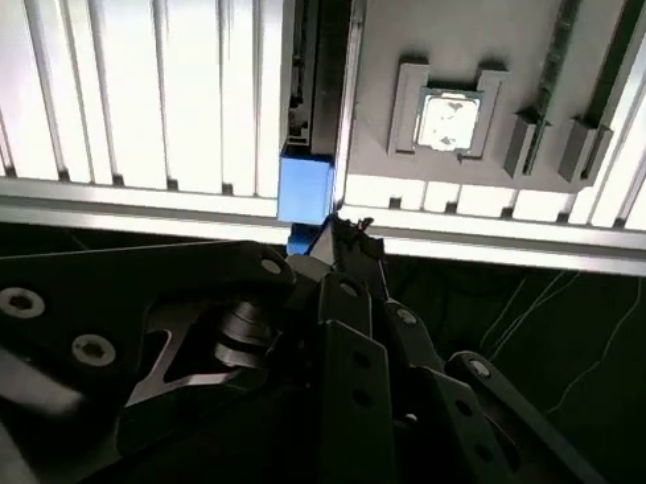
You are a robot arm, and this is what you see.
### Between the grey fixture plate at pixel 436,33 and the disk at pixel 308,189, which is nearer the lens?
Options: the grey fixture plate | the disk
the disk

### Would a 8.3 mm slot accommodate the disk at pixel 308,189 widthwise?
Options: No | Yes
No

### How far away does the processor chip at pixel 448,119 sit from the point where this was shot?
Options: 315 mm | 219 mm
315 mm

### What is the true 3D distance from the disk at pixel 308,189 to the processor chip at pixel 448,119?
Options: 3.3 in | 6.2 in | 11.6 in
6.2 in

